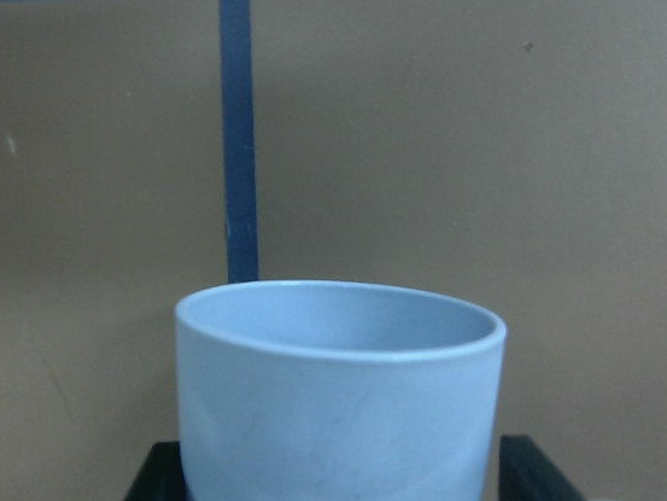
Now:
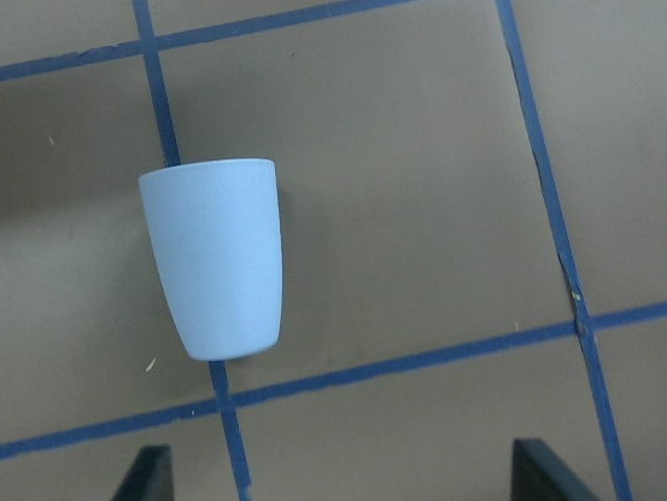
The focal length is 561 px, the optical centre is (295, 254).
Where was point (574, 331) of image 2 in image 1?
out of view
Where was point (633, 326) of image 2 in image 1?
out of view
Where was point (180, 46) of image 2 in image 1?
out of view
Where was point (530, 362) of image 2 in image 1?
out of view
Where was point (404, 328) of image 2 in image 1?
out of view
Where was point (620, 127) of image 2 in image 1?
out of view
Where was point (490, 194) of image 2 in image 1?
out of view
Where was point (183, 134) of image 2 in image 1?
[273, 175]
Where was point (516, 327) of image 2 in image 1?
out of view
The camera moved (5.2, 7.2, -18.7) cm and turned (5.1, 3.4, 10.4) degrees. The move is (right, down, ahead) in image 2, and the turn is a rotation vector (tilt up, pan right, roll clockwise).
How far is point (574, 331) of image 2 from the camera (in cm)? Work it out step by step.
Match in image 1: out of view, so can't triangulate
Estimated depth: about 36.4 cm
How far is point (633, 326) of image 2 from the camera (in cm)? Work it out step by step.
Match in image 1: out of view, so can't triangulate
Estimated depth: about 36.6 cm
